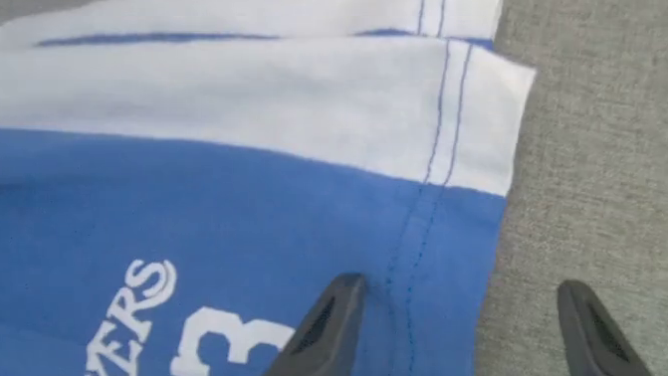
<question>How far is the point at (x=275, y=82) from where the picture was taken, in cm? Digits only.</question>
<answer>12.8</answer>
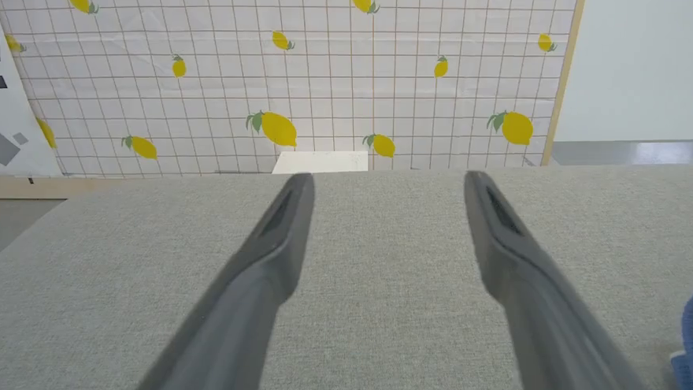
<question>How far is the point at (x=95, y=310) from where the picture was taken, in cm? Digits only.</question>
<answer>29.4</answer>
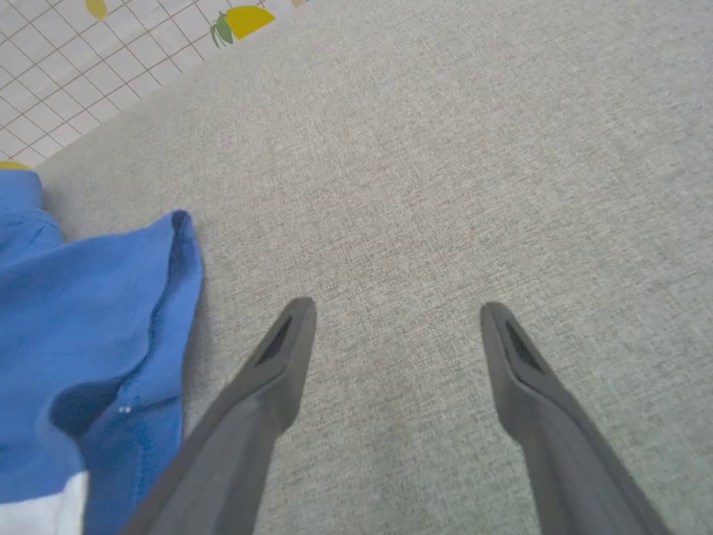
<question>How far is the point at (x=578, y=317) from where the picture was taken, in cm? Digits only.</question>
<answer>11.4</answer>
